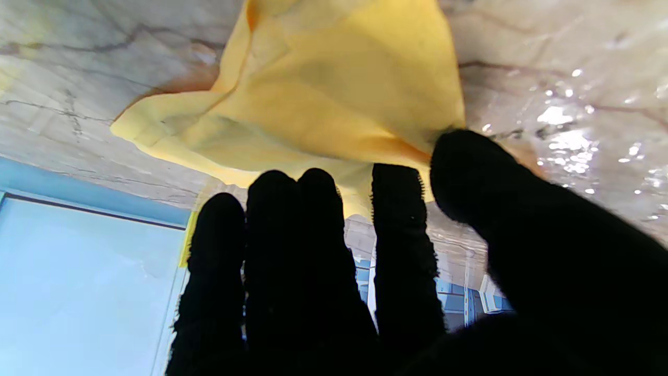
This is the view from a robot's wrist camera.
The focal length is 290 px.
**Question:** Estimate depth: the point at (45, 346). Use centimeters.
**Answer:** 24.5 centimeters

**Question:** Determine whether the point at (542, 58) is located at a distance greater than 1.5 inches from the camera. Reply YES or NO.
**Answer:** YES

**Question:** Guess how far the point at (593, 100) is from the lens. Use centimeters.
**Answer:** 7.1 centimeters

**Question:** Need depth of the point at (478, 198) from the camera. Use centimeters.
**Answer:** 6.9 centimeters

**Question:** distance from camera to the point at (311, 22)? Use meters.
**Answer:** 0.064 meters

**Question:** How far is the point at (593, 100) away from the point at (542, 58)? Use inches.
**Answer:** 0.9 inches

